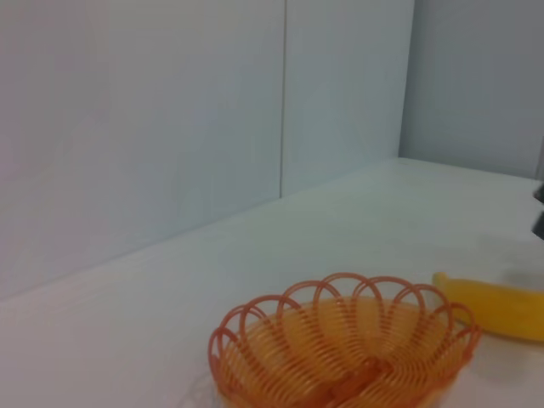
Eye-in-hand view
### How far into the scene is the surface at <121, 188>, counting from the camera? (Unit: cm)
49.8 centimeters

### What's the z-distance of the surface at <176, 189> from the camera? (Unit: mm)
554 millimeters

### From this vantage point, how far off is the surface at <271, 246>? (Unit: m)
0.553 meters

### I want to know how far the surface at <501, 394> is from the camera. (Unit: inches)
13.2 inches

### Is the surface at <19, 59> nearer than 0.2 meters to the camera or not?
no

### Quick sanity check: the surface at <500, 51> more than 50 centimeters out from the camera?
yes

